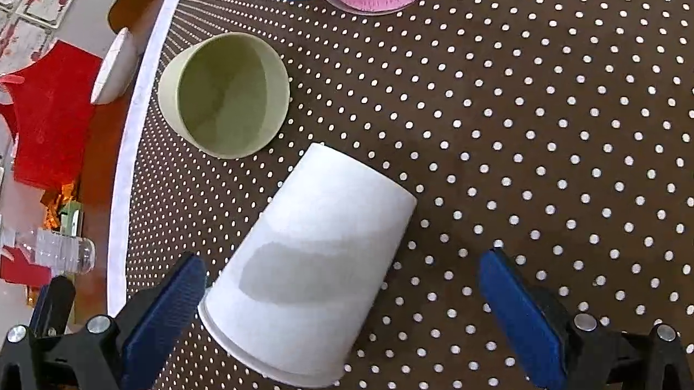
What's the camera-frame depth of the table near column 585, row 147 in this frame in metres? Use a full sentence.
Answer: The table near column 585, row 147 has a depth from the camera of 0.114 metres.
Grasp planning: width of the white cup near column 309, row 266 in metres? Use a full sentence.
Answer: To fit around the white cup near column 309, row 266, the fingers should spread 0.058 metres.
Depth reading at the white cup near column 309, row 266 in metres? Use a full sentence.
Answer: From where the picture was taken, the white cup near column 309, row 266 is about 0.117 metres away.
